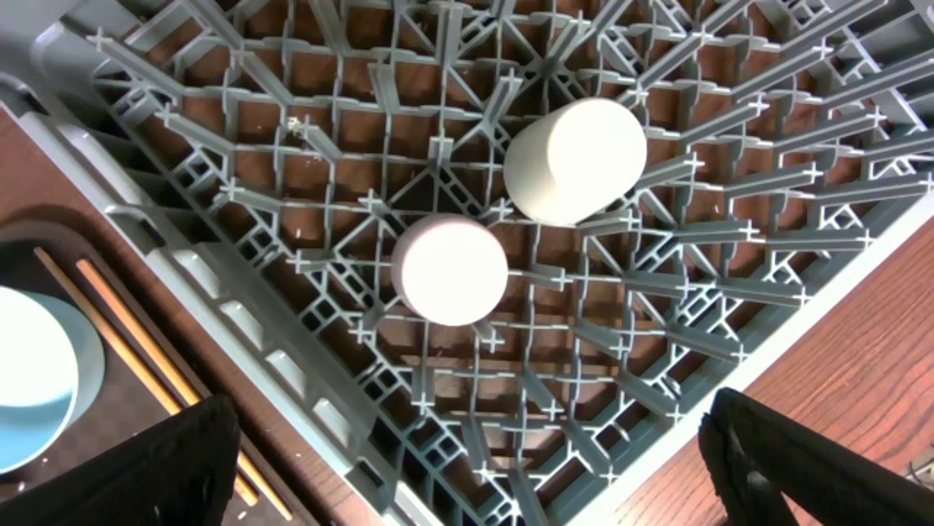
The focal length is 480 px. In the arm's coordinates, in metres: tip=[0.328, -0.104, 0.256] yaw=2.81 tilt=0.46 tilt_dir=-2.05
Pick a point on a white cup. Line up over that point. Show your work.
White cup: at (575, 155)
Going straight down, the gripper lands at: (439, 318)
Offset right in the picture ≈ 0.071 m
Offset up in the picture ≈ 0.097 m
Picture right, in the arm's axes = (cos(yaw), sin(yaw)) = (cos(2.81), sin(2.81)) = (-0.946, 0.326)
Picture up, in the arm's axes = (-sin(yaw), cos(yaw)) = (-0.326, -0.946)
Move = offset right × picture right + offset up × picture up = 0.071 × (-0.946, 0.326) + 0.097 × (-0.326, -0.946) = (-0.099, -0.069) m
Target = tip + move = (0.328, -0.104) + (-0.099, -0.069) = (0.229, -0.173) m
Length of the move = √((-0.099)² + (-0.069)²) = 0.121 m
Lined up before the move (within 0.02 m)? 0.121 ≥ 0.02, so no
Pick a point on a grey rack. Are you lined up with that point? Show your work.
Grey rack: at (283, 291)
Going straight down, the gripper lands at: (439, 318)
Offset right in the picture ≈ -0.114 m
Offset up in the picture ≈ 0.020 m
Picture right, in the arm's axes = (cos(yaw), sin(yaw)) = (cos(2.81), sin(2.81)) = (-0.946, 0.326)
Picture up, in the arm's axes = (-sin(yaw), cos(yaw)) = (-0.326, -0.946)
Move = offset right × picture right + offset up × picture up = -0.114 × (-0.946, 0.326) + 0.020 × (-0.326, -0.946) = (0.101, -0.056) m
Target = tip + move = (0.328, -0.104) + (0.101, -0.056) = (0.429, -0.160) m
Length of the move = √(0.101² + (-0.056)²) = 0.115 m
Lined up (within 0.02 m)? 0.115 ≥ 0.02, so no
